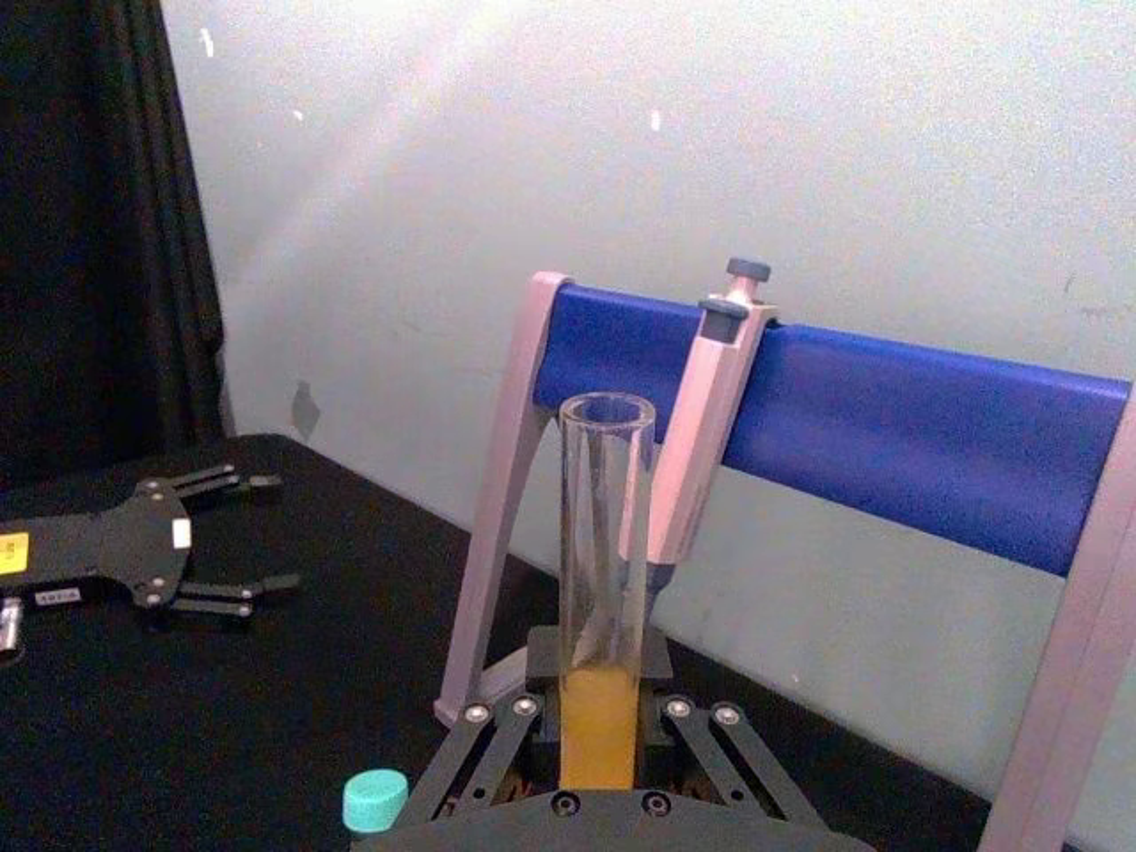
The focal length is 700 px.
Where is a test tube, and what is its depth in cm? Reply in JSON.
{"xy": [606, 581], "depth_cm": 12.4}
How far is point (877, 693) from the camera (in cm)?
42.8
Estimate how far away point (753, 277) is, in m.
0.290
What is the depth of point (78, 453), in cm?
88.1
